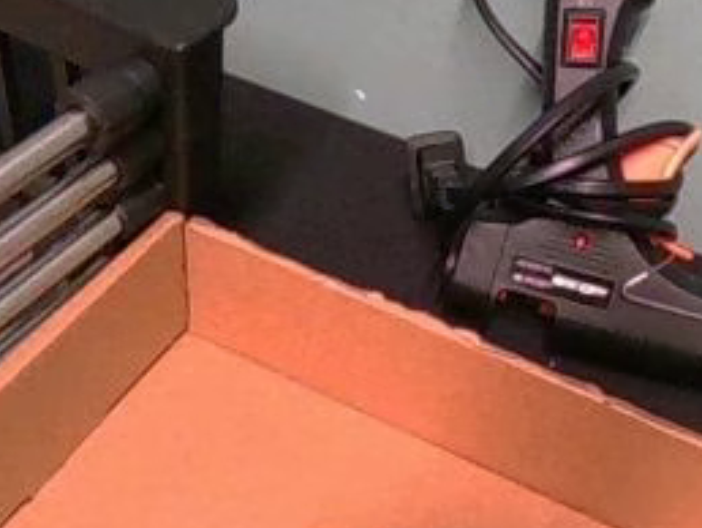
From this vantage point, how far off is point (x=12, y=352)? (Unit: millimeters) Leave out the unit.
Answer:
242
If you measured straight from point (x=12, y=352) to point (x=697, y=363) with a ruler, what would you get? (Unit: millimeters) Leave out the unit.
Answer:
175
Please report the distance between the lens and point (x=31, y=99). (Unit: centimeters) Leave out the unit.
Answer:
29.4
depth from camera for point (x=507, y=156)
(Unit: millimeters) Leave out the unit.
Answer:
265
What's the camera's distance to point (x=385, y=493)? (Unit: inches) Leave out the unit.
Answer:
10.3
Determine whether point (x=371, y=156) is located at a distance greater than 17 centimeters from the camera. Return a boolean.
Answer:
True
